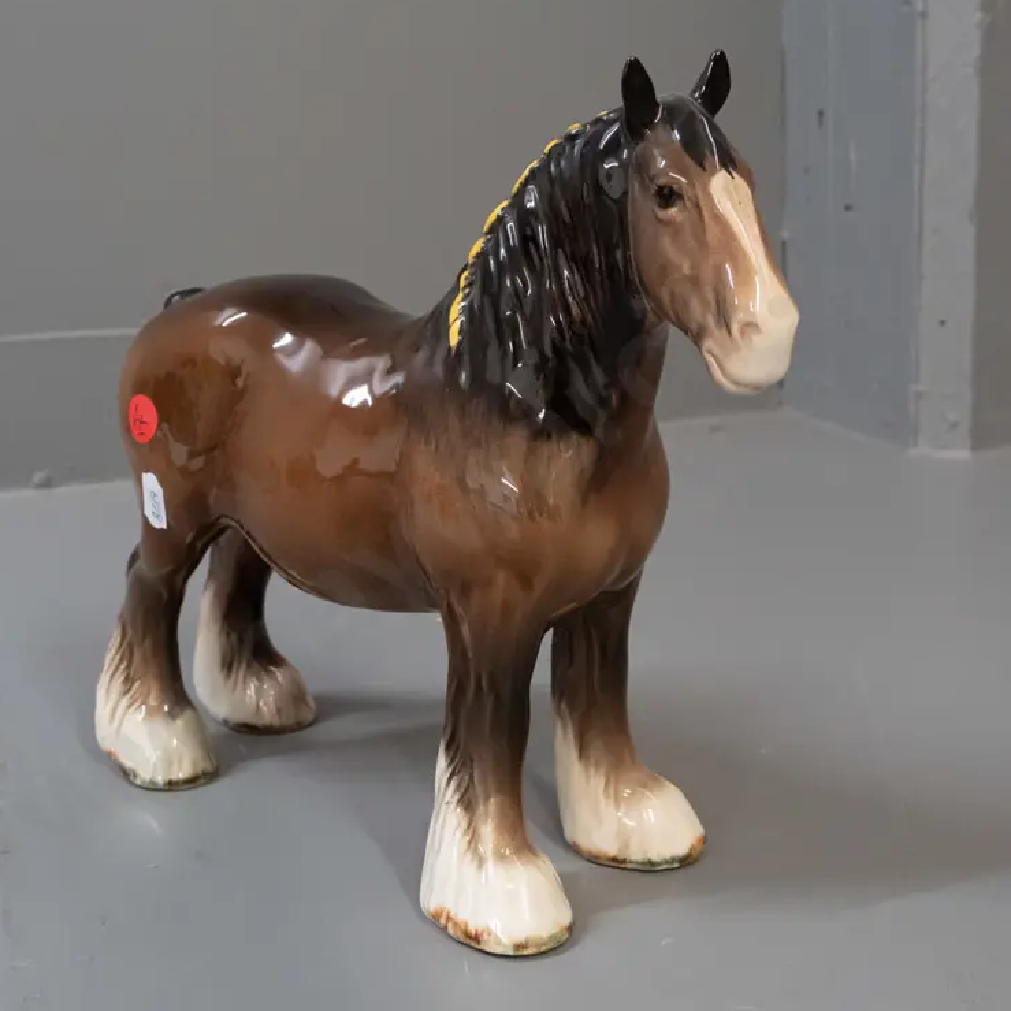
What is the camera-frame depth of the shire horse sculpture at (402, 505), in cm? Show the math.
Edge pixels: (549, 141), (549, 949)
Physical span across the view: about 31.1 cm
Apparent span = 949 - 141 = 808 px
Focal length: about 1130 px
Distance = focal length * physical span / apparent span = 1130 * 31.1 / 808 = 43.5 cm
